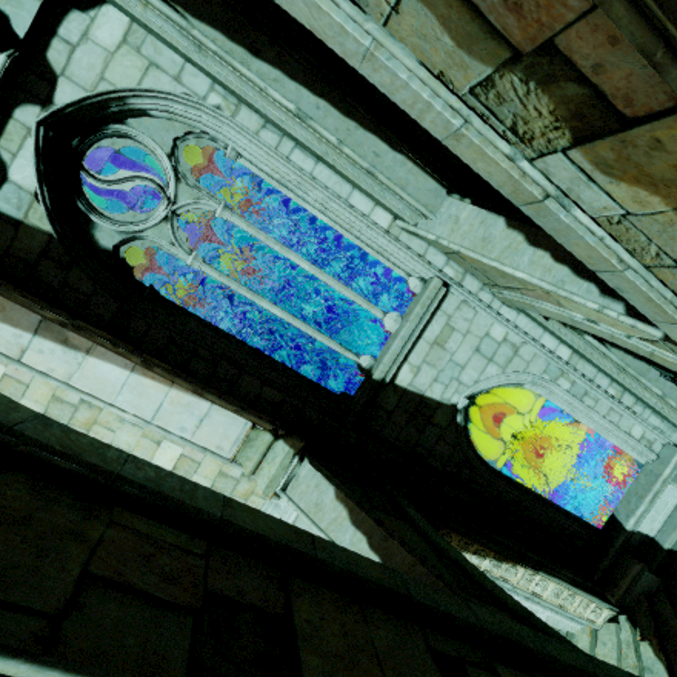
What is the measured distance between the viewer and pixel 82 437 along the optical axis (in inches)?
145

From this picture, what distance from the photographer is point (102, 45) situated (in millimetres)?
6466

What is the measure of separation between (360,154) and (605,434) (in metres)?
6.89

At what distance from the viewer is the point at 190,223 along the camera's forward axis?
12679mm

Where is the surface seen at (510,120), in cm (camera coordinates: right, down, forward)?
(112, -139, 326)

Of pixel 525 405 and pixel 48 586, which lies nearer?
pixel 48 586

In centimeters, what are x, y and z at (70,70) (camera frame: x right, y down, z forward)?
(-314, -313, 644)

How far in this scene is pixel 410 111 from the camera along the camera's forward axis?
3.82 meters

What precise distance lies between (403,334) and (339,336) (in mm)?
8530

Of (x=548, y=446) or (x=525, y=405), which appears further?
(x=525, y=405)

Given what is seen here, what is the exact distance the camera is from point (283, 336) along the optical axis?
824 centimetres

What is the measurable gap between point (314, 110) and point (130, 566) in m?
5.68

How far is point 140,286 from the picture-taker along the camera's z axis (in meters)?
7.29

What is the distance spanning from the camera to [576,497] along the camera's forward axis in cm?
1333

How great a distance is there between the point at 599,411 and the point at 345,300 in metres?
8.89

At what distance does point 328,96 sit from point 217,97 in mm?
1428

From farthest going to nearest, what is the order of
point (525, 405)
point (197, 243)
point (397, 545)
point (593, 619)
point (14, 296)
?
point (525, 405) > point (197, 243) > point (593, 619) > point (14, 296) > point (397, 545)

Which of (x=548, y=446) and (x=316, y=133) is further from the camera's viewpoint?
(x=548, y=446)

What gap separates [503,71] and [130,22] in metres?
5.43

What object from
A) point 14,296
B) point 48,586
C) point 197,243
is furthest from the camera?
point 197,243

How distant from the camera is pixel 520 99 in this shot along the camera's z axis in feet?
9.81

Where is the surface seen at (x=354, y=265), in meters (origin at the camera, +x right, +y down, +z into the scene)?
(0.59, -2.30, 16.30)

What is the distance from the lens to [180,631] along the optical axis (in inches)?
101
